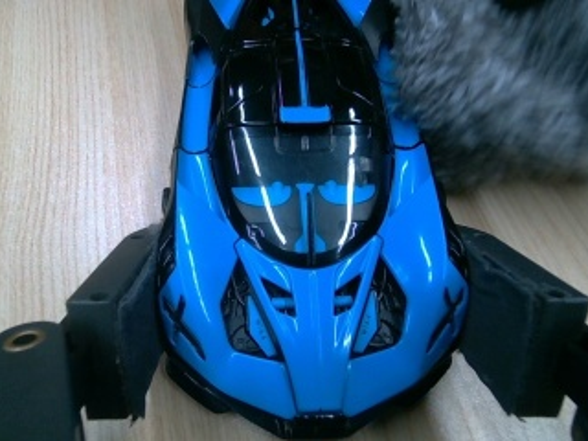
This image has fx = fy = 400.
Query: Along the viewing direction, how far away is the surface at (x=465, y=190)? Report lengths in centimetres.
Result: 12.6 centimetres
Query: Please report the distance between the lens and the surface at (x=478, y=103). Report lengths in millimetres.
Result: 98 millimetres
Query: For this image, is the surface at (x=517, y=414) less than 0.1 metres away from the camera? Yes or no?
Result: yes
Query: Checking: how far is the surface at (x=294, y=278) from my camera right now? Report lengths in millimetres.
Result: 73 millimetres
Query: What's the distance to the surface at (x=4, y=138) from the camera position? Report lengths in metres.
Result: 0.126 metres
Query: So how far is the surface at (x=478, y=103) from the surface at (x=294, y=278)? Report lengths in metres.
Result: 0.063 metres
